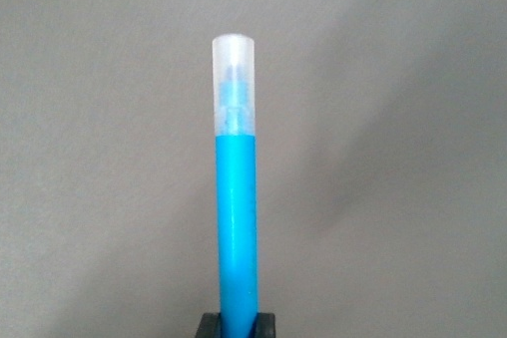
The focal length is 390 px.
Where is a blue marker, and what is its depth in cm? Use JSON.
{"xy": [234, 50], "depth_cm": 13.3}
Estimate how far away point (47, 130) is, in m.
0.27
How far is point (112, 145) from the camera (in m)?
0.27
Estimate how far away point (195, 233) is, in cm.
29.4
